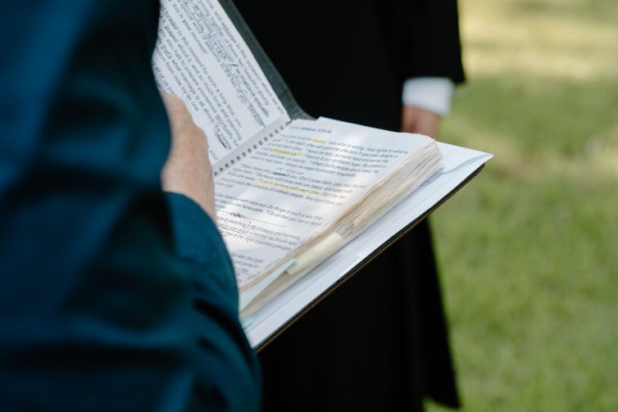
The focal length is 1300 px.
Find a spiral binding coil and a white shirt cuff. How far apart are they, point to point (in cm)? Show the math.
Spiral binding coil: at (251, 149), depth ≈ 133.0 cm
White shirt cuff: at (429, 93), depth ≈ 182.2 cm
Difference across the image ≈ 24.8 cm
Depth difference = 182.2 - 133.0 = 49.2 cm
Straight-line distance = √(difference across the image² + depth difference²) = √(24.8² + 49.2²) = 55.1 cm
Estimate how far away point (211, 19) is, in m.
1.336
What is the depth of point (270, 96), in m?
1.354
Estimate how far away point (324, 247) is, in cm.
117.4
